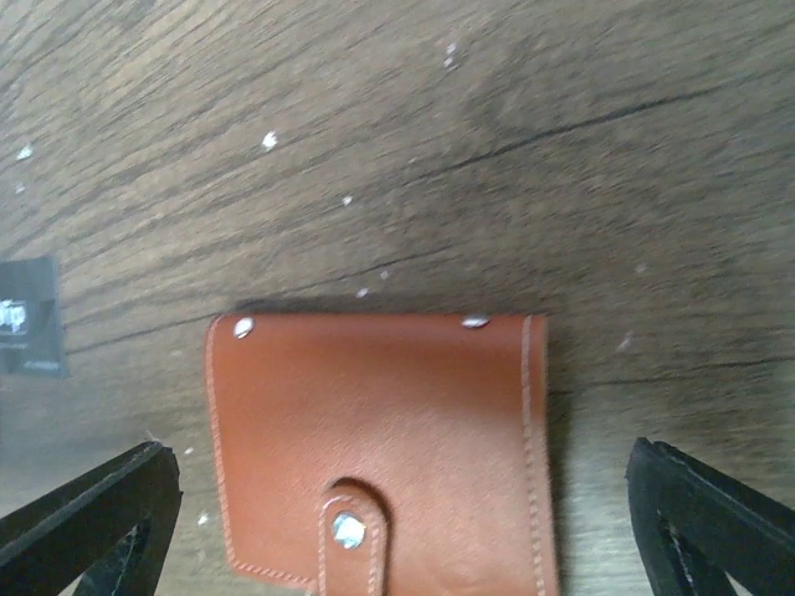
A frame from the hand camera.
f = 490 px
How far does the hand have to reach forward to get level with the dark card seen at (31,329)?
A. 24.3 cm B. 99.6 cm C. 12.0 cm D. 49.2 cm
C. 12.0 cm
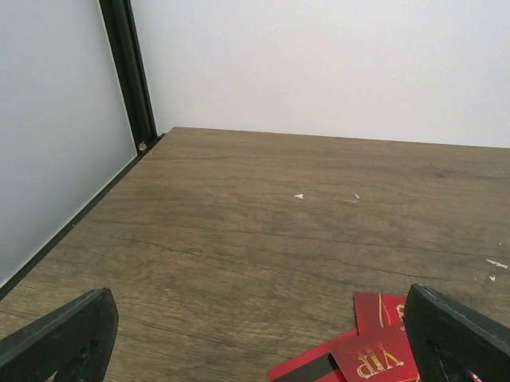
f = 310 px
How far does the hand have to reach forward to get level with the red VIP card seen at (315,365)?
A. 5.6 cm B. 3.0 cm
A. 5.6 cm
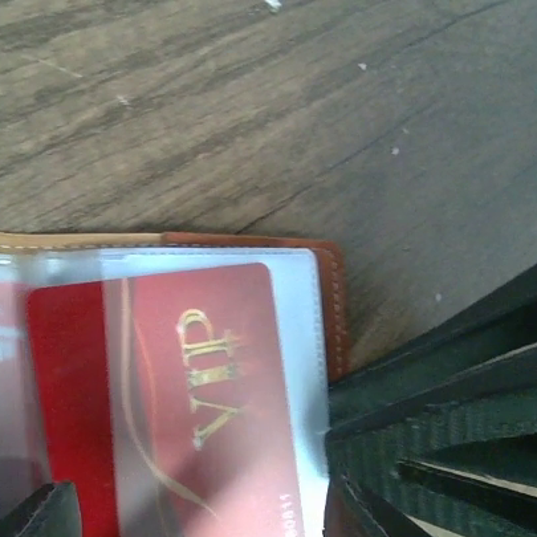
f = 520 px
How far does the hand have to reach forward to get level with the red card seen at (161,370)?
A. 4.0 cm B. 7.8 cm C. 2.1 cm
C. 2.1 cm
